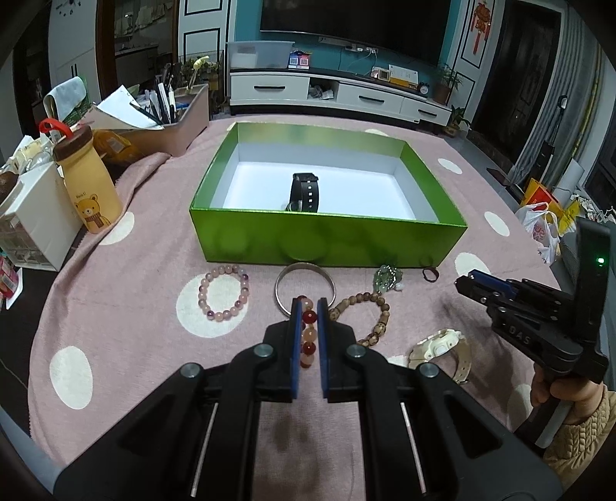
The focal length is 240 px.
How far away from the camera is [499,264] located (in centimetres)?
28.6

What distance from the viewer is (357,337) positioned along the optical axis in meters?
0.20

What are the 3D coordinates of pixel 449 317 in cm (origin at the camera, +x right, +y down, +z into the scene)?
(15.7, 8.2, 22.1)

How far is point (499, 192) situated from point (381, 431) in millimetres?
2149

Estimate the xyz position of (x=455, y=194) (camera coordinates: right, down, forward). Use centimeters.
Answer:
(29.3, -9.9, 39.6)

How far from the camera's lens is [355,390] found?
63 mm

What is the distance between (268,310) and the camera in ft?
0.69

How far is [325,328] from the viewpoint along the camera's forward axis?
9.2cm

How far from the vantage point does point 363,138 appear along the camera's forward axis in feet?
1.12

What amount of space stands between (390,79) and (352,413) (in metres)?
2.40

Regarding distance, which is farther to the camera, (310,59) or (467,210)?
(310,59)

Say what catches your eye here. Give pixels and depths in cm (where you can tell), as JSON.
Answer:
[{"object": "pen holder tray", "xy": [169, 120], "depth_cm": 33.9}, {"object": "plastic bag", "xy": [539, 231]}, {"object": "black watch", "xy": [305, 191], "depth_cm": 23.7}, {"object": "brown wooden bead bracelet", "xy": [369, 312]}, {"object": "cream watch", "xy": [442, 353]}, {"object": "silver bangle", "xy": [306, 283]}]

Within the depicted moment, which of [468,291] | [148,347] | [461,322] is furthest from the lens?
[461,322]

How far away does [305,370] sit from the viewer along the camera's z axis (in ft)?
0.58

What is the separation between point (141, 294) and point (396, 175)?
41.1cm

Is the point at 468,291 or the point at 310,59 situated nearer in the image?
the point at 468,291

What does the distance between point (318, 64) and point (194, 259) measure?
6.992 feet

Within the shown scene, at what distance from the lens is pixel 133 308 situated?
183 millimetres
